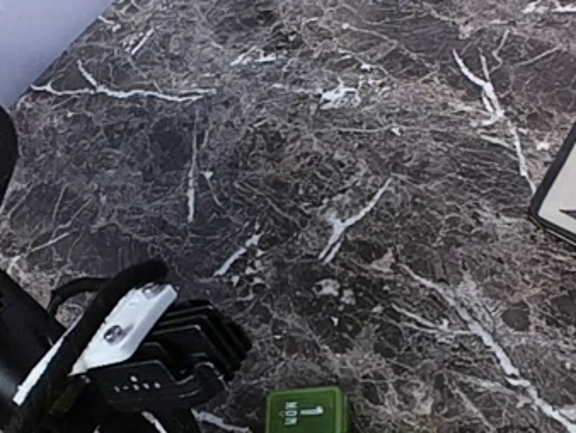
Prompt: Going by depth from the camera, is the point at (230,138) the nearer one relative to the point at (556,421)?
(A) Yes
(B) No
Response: B

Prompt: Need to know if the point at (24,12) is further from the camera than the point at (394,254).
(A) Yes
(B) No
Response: A

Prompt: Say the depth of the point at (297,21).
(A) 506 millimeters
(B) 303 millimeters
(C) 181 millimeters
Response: A

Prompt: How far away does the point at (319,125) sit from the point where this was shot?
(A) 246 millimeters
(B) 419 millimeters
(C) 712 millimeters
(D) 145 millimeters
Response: B

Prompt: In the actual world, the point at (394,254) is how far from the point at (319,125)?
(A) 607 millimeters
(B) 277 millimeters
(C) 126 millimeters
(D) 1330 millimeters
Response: C

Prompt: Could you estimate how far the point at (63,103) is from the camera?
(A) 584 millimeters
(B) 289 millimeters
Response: A

